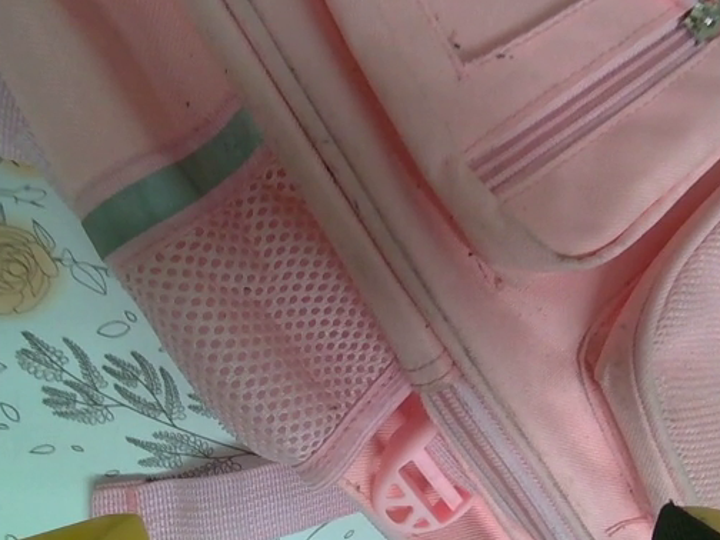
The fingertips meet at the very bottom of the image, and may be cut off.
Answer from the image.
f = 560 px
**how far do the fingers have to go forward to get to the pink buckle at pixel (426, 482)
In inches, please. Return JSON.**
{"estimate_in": 2.2}

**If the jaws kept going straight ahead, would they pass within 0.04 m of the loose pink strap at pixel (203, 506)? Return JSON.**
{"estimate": false}

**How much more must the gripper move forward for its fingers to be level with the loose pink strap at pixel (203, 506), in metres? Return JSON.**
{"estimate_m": 0.070}

